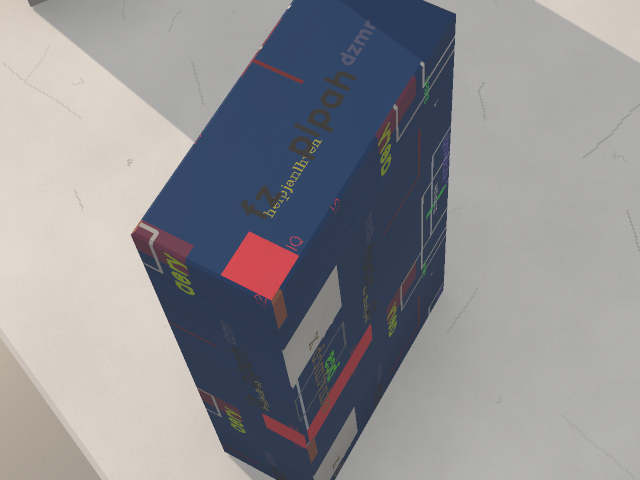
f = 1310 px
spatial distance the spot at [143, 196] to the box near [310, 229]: 8.2 inches.
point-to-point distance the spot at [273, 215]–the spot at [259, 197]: 0.2 inches.
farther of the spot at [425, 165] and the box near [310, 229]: The spot at [425, 165].
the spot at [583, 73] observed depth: 19.9 inches.
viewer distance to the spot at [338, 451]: 16.7 inches.
